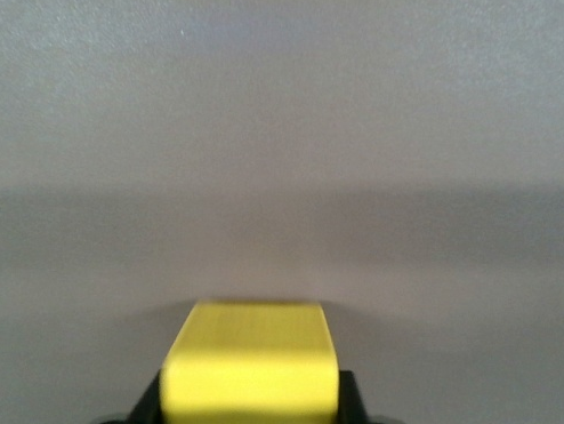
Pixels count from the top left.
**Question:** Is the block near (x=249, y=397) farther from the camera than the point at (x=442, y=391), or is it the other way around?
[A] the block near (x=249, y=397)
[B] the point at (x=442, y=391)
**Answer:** [B]

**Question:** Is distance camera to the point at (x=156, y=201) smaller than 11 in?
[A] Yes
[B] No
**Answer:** [A]

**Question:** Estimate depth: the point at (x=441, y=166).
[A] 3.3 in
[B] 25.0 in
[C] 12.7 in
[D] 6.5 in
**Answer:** [D]

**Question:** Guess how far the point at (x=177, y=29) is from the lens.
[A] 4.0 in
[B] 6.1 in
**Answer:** [B]

